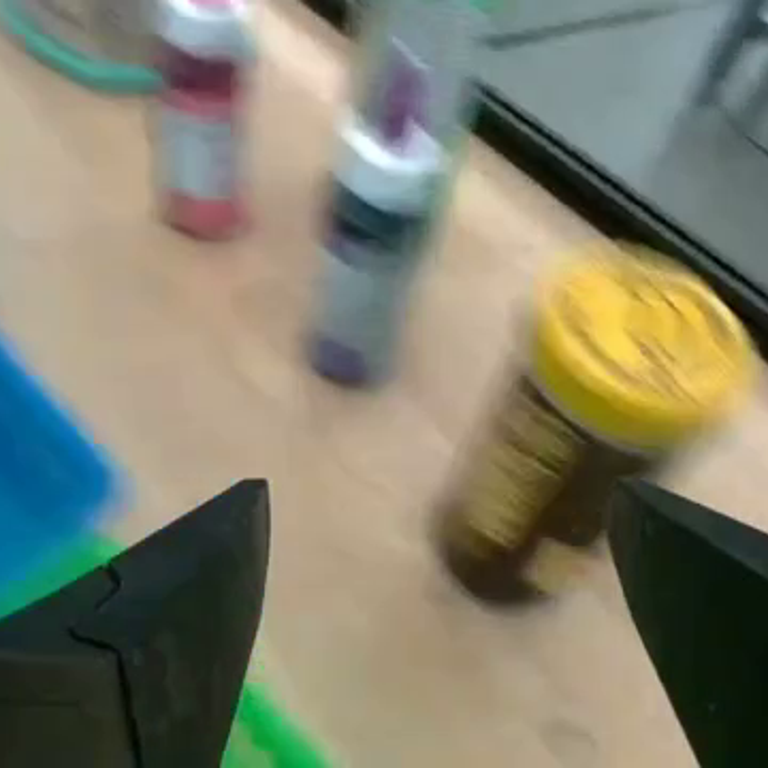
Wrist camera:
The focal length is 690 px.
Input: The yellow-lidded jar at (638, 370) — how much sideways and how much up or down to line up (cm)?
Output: right: 4.4 cm and up: 1.1 cm
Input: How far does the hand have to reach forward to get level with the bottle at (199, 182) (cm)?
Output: 19.8 cm
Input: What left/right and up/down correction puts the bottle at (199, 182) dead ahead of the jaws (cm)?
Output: left: 8.2 cm and up: 3.7 cm
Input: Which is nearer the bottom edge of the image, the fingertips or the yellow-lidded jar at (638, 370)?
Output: the fingertips
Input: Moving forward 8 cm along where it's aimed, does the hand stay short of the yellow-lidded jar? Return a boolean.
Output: false
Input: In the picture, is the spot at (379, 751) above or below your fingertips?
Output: below
